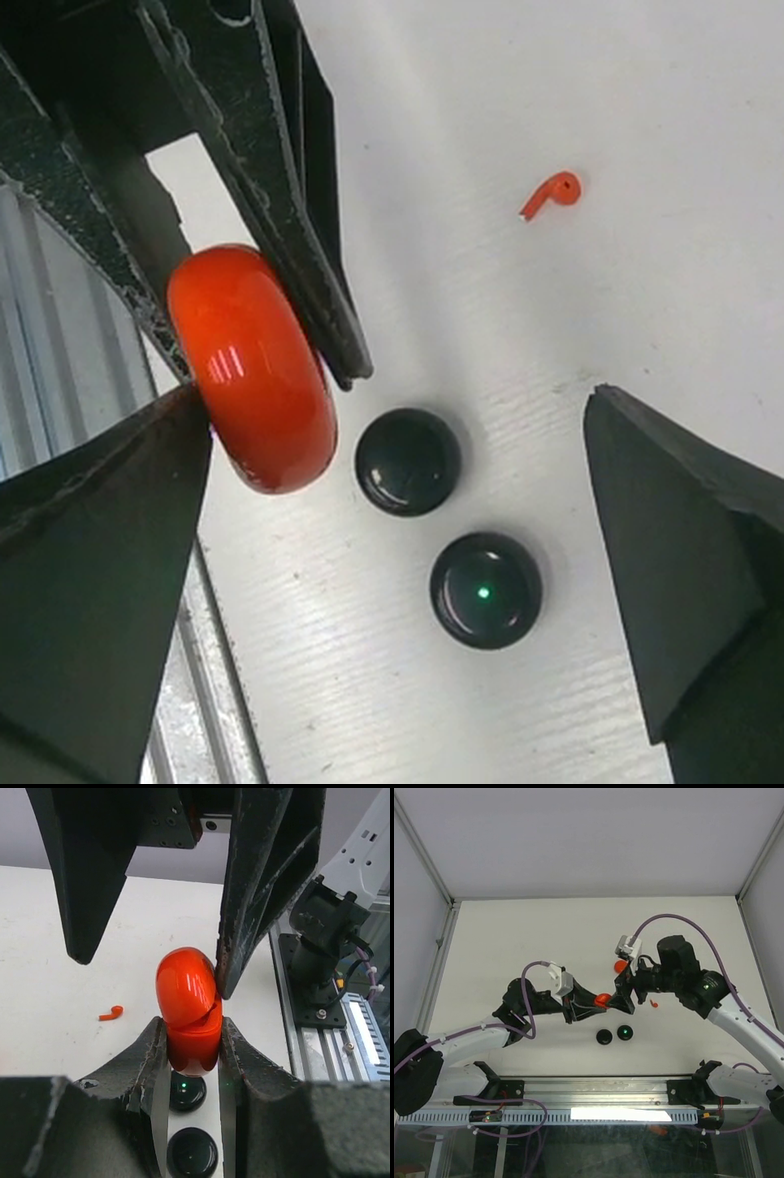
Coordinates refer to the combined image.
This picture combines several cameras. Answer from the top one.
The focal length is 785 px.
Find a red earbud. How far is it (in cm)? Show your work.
Location: (549, 193)
Opposite edges: (525, 204), (579, 183)
Span in pixels = sqrt((579 - 525)^2 + (204 - 183)^2) = 58 px
True span: about 2.8 cm
Depth = focal length * true span / span in pixels = 785 * 2.8 / 58 = 37.9 cm
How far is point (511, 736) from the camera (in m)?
0.337
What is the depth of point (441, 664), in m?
0.349
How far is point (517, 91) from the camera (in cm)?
40.2
